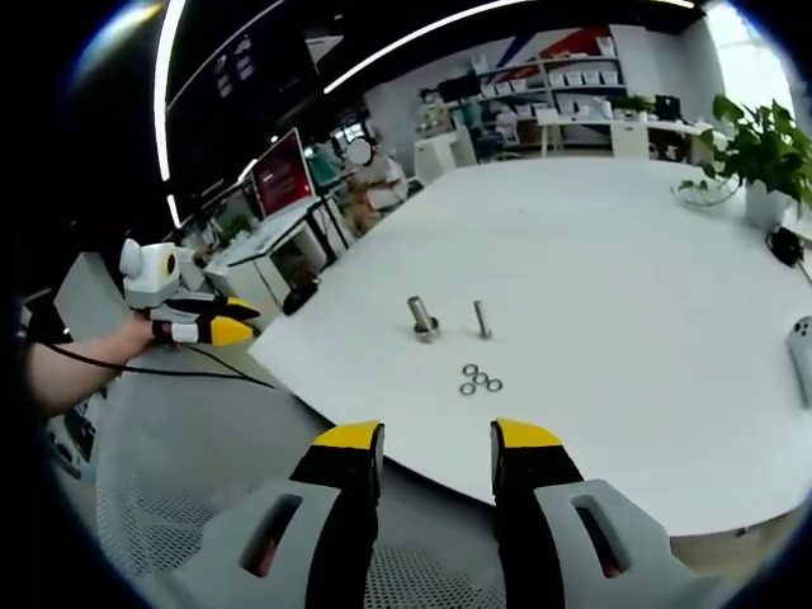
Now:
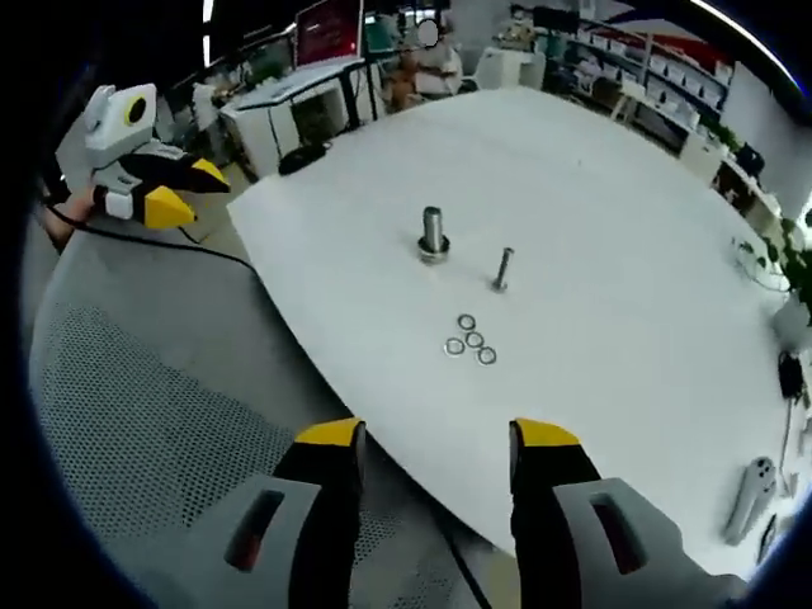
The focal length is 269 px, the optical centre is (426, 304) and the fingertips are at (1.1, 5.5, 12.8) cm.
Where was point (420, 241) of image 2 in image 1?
[415, 327]
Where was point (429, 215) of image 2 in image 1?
[412, 303]
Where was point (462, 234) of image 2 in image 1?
[442, 307]
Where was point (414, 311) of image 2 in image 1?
[427, 376]
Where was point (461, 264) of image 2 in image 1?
[450, 331]
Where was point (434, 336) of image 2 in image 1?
[448, 387]
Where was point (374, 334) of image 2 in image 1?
[403, 402]
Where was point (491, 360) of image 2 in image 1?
[498, 387]
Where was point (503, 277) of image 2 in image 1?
[484, 325]
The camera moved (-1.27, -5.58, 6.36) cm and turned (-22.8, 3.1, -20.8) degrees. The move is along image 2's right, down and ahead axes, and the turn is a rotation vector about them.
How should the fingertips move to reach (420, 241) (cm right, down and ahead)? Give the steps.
Same point in image 1: (415, 327)
Lens distortion: small
Corrected for the turn = (415, 327) rotated by (22.8, -3.1, 20.8) degrees = (412, 211)
Shift in y = 211 − 241 = -30 px
Pixels from centre = 211 − 304 = -93 px
Depth = (focal length × move down − pixels from centre × move ahead) / shift = (269 × (-5.58) − (-93) × 6.36) / (-30) = (-1501.02 − (-591.48)) / (-30) = -909.54 / (-30) = 30.3 cm
Right of the camera = (x − centre x) × depth / focal length = (420 − 426) × 30.3 / 269 = -0.7 cm
Down from the camera = (y − centre y) × depth / focal length = (241 − 304) × 30.3 / 269 = -7.1 cm
Offset = (right, down, depth) − fingertips = (-0.7, -7.1, 30.3) − (1.1, 5.5, 12.8) = (-1.8, -12.6, 17.5) cm
Between the fingers? no
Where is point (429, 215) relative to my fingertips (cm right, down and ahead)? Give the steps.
Same point in image 1: (412, 303)
Lens distortion: too large to triangulate
Depth ≈ 25.2 cm
Right of the camera ≈ 0.3 cm
Down from the camera ≈ -8.7 cm
Offset = (right, down, depth) − fingertips = (0.3, -8.7, 25.2) − (1.1, 5.5, 12.8) = (-0.8, -14.2, 12.4) cm
Between the fingers? no
